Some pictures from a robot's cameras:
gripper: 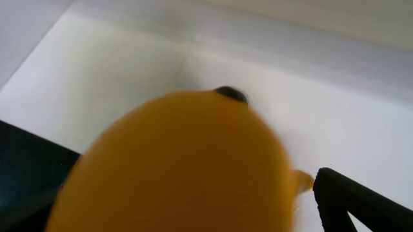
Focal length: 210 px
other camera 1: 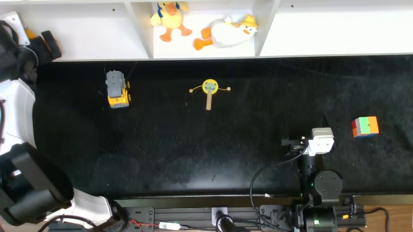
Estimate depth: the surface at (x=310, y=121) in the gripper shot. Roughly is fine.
18 cm
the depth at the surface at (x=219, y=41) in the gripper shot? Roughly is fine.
22 cm
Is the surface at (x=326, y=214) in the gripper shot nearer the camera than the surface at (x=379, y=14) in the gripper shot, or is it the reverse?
the surface at (x=326, y=214) in the gripper shot
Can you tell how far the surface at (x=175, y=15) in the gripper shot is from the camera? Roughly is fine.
24 cm
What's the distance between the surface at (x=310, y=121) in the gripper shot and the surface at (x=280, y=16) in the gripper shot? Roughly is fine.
12 cm
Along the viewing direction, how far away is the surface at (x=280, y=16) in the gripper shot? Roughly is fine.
23 cm
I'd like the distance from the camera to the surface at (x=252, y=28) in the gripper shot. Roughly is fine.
23 cm
